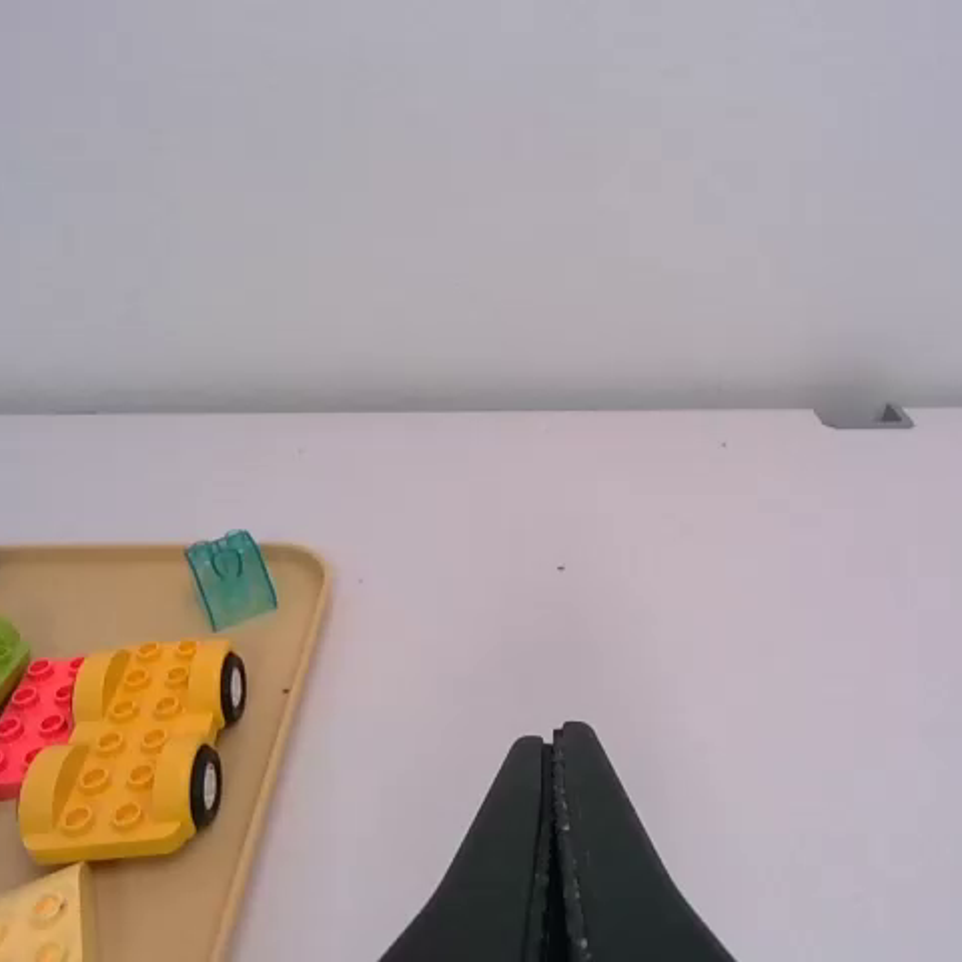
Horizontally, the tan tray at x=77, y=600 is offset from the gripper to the left.
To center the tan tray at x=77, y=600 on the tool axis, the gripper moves 0.235 m left and 0.146 m down.
